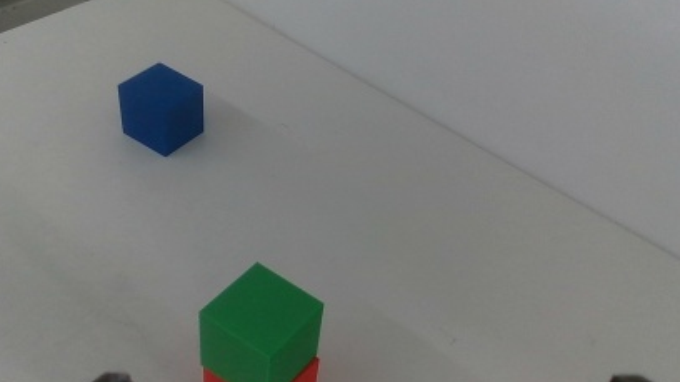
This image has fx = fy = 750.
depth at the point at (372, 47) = 77 centimeters
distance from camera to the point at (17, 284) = 55 centimeters
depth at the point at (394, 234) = 62 centimeters
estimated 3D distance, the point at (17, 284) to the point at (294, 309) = 24 centimeters
